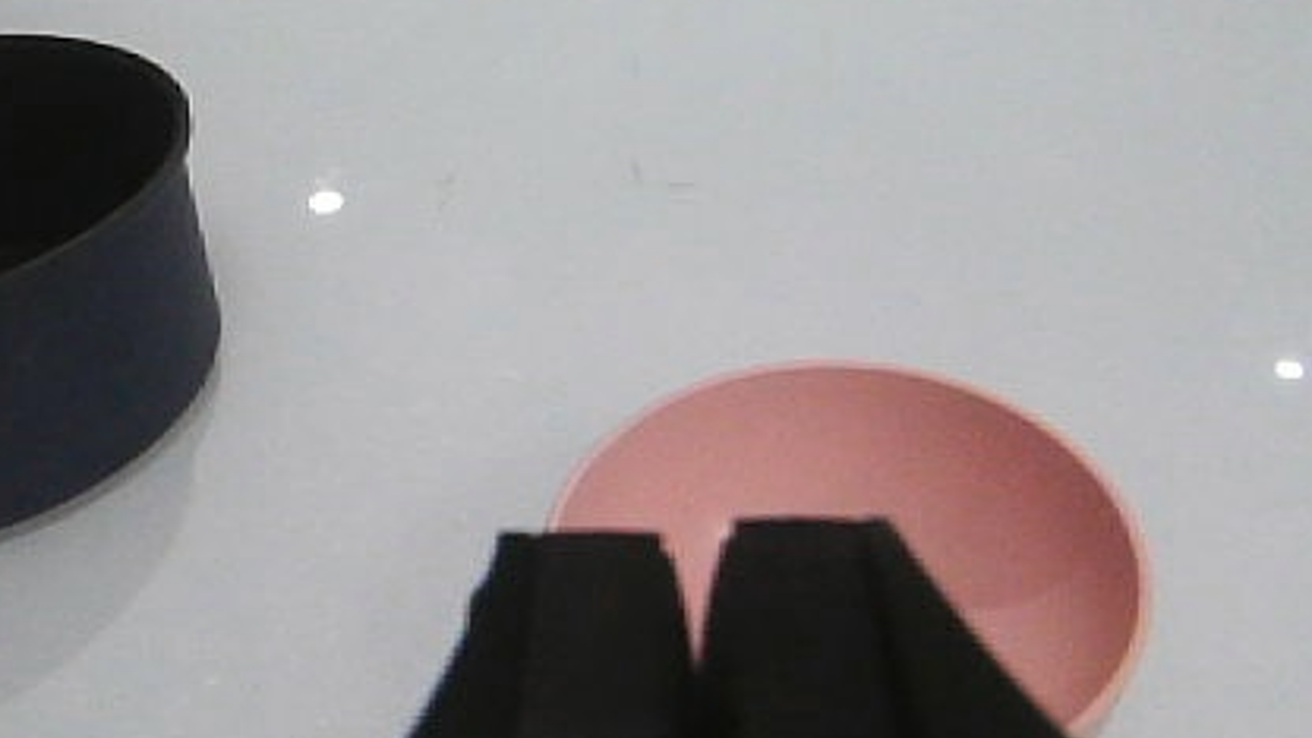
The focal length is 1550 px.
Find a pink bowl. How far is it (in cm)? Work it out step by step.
Location: (1036, 553)
Opposite edges: (607, 445), (1145, 594)
Size in pixels = √((1145 - 607)² + (594 - 445)²) = 558 px
Actual size ≈ 12.8 cm
Distance from the camera = focal length · actual size / size in pixels = 1550 · 12.8 / 558 = 35.6 cm
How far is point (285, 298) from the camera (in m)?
0.54
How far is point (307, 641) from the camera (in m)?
0.41
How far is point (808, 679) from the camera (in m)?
0.09
